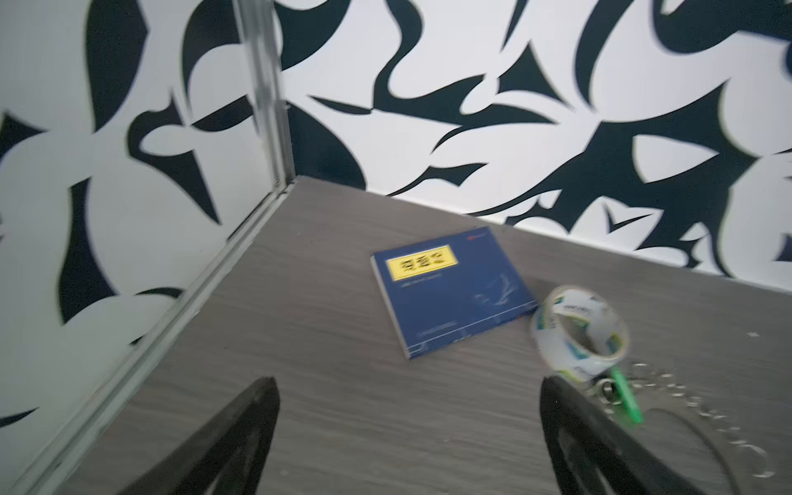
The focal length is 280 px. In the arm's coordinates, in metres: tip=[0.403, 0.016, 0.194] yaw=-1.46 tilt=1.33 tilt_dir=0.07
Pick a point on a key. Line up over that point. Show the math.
Key: at (626, 396)
Where the gripper would land: below the picture
Error right in the picture ~ 0.263 m
Error up in the picture ~ 0.077 m
Picture right, in the arm's axes = (cos(yaw), sin(yaw)) = (cos(-1.46), sin(-1.46)) = (0.111, -0.994)
Picture up, in the arm's axes = (-sin(yaw), cos(yaw)) = (0.994, 0.111)
Move = error right * picture right + error up * picture up = 0.263 * (0.111, -0.994) + 0.077 * (0.994, 0.111) = (0.106, -0.253) m
Goal = tip + move = (0.403, 0.016) + (0.106, -0.253) = (0.509, -0.237) m
Distance to move = sqrt(0.106**2 + (-0.253)**2) = 0.274 m
Lined up already (within 0.02 m)? 0.274 >= 0.02, so no
